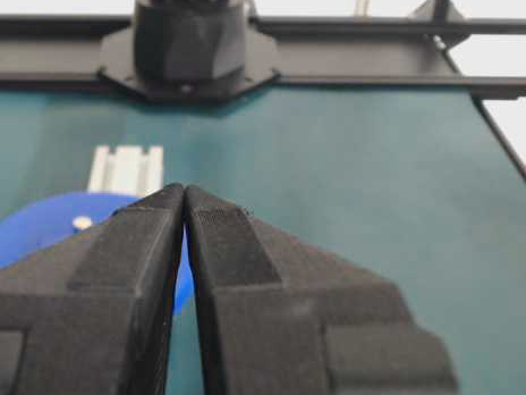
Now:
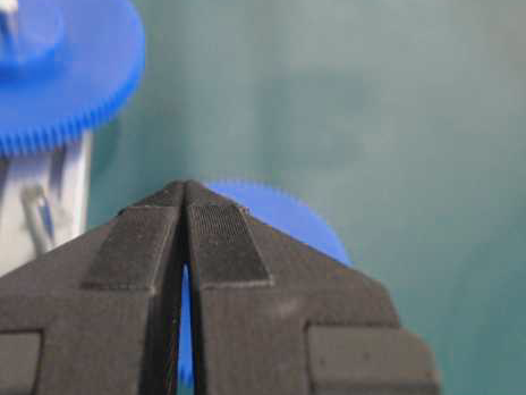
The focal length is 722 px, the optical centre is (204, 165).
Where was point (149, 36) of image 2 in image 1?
hidden
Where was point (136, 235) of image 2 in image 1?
on the gripper
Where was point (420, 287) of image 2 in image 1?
out of view
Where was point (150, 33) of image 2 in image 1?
hidden
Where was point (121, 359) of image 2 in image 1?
on the gripper
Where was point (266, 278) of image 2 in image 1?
on the gripper
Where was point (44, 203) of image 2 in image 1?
out of view
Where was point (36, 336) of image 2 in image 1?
on the gripper
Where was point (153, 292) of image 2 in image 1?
on the gripper
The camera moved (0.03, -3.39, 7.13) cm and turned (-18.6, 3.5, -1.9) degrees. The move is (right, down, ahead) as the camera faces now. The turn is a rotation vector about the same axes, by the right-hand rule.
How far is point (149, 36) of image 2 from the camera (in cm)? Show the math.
Same point in image 1: hidden, so can't triangulate
Depth by eye ≈ 50.9 cm
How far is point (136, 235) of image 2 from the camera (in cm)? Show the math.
Same point in image 1: it moves with the camera, so can't triangulate
Depth by eye ≈ 12.2 cm
